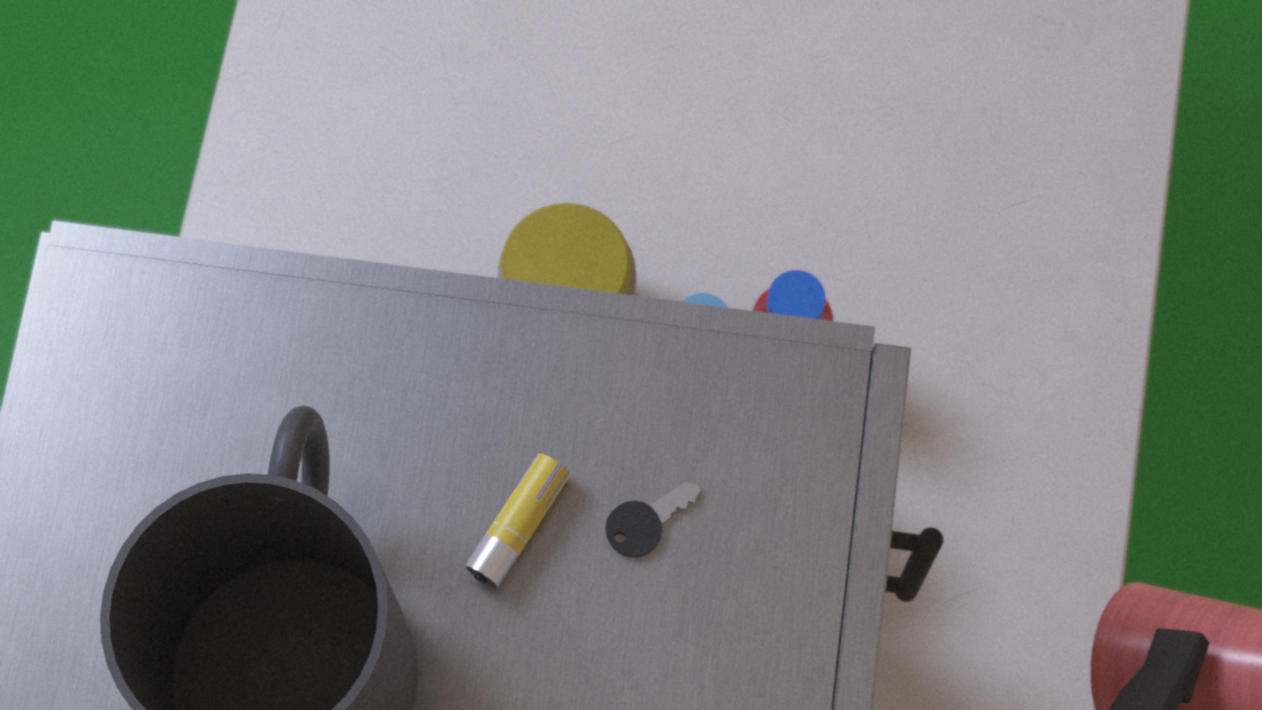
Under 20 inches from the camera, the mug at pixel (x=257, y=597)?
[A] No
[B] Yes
[A]
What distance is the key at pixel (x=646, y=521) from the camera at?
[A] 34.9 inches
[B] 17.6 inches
[A]
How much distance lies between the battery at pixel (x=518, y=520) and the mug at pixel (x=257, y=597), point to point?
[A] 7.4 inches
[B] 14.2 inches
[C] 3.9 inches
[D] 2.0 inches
[C]
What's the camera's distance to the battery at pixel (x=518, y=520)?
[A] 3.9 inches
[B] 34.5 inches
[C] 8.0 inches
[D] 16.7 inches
[B]
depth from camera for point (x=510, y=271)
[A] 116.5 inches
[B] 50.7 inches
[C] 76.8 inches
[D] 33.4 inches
[B]
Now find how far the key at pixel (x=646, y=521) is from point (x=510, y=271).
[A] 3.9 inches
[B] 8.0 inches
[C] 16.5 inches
[C]
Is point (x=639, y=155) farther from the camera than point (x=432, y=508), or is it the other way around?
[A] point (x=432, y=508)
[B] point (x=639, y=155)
[B]
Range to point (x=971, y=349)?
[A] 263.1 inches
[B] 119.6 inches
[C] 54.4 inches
[C]
